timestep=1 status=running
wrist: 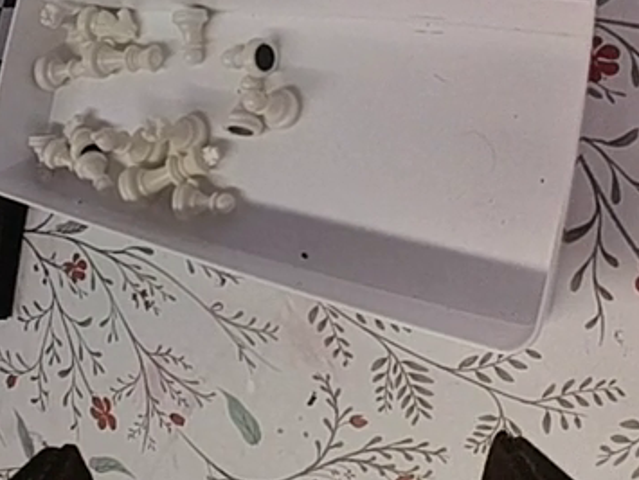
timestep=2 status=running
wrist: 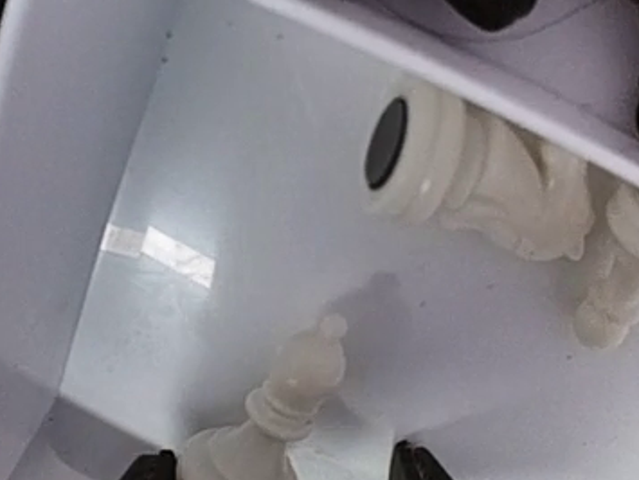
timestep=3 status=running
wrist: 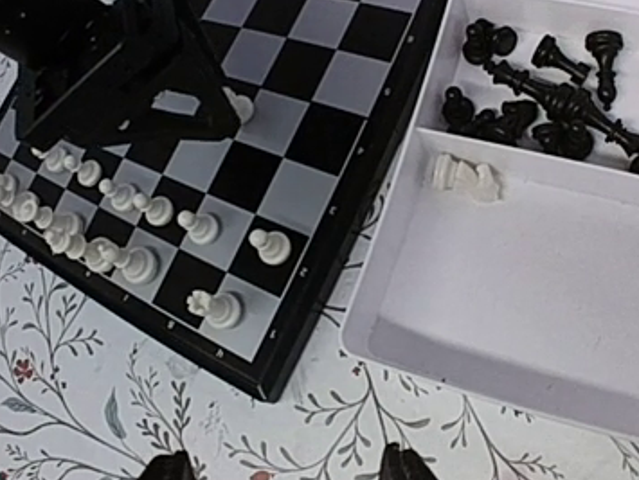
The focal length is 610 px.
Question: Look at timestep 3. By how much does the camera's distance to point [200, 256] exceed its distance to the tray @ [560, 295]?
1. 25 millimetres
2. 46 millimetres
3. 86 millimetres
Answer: 2.

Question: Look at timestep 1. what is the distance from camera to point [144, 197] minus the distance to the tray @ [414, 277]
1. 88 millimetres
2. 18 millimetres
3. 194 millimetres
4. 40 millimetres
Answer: 4.

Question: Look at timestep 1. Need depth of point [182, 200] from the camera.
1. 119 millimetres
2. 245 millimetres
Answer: 2.

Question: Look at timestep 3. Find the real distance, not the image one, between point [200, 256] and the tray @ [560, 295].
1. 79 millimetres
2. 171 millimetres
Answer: 2.

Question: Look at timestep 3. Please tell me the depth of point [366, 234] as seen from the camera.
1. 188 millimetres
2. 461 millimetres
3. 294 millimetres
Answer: 3.

